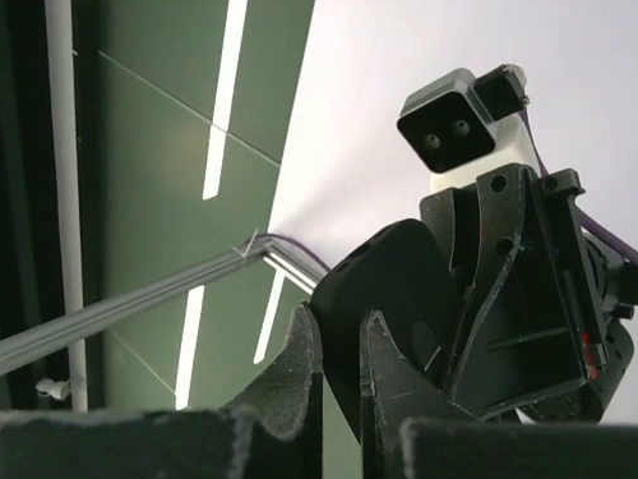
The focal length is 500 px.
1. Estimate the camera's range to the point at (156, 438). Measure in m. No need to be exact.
~0.03 m
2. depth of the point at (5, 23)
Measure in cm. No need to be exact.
~151 cm
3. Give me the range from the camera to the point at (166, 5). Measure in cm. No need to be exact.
~126 cm
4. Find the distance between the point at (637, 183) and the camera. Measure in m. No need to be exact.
~0.55 m
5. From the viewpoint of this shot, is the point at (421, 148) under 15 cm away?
No
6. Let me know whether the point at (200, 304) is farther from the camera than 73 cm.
Yes
